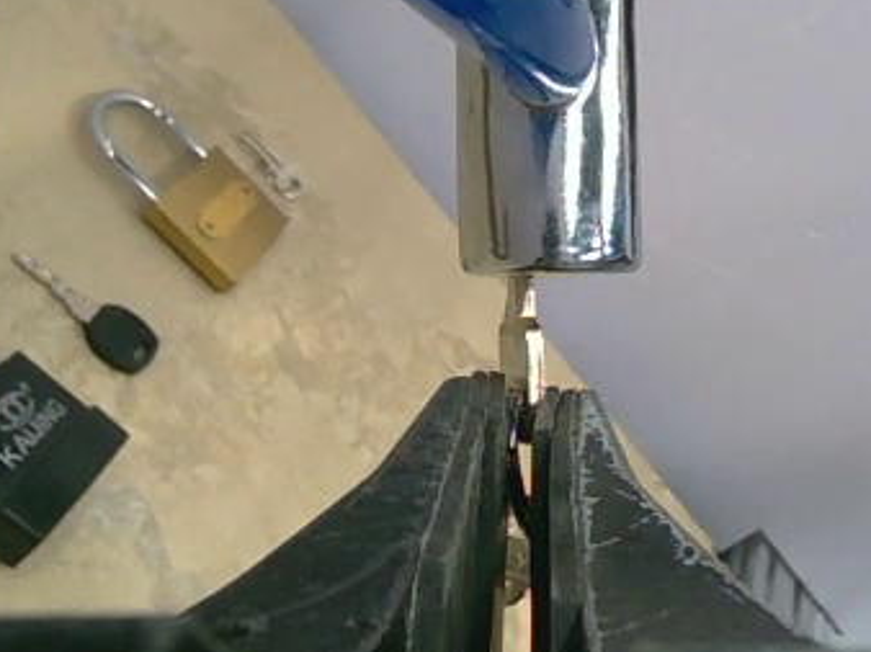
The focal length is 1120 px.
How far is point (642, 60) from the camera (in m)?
0.70
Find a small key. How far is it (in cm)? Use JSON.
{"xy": [122, 344], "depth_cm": 42.8}
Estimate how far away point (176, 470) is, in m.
0.42
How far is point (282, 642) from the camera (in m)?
0.07
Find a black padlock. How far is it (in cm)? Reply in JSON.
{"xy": [1, 460], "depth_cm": 33.5}
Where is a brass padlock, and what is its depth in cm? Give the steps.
Position in the image: (215, 215)
Edges: (97, 98), (257, 258)
Size in pixels = √((257 - 97)² + (258 - 98)²) = 226 px
Actual size ≈ 10.3 cm
Depth = focal length × actual size / size in pixels = 1120 × 10.3 / 226 = 51.0 cm
